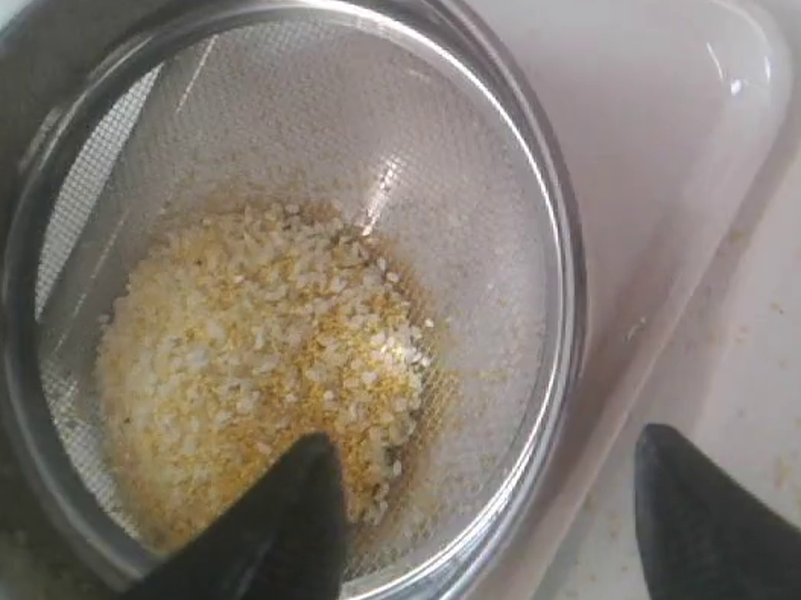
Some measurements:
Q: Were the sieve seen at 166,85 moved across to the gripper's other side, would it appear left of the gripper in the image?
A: no
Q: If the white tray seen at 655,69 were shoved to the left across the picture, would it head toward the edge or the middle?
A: the middle
